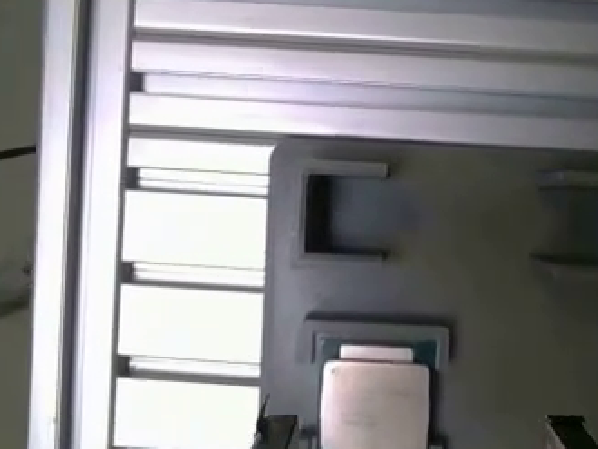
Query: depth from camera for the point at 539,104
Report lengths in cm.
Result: That's 29 cm.
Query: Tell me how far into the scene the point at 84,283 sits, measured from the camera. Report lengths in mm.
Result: Roughly 311 mm from the viewpoint.
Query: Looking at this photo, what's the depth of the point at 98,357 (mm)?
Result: Somewhere near 310 mm.
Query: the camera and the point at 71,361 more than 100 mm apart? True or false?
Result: true
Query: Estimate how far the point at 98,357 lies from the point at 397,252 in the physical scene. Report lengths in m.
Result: About 0.13 m apart.
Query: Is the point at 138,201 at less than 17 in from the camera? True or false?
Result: true
